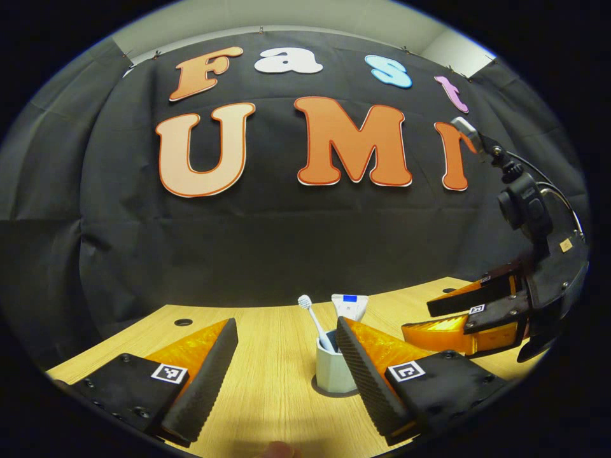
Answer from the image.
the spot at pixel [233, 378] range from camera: 24.2 cm
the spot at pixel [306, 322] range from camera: 49.2 cm
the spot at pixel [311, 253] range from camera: 60.3 cm
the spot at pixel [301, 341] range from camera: 39.5 cm
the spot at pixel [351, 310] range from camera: 26.7 cm
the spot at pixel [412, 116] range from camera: 58.1 cm
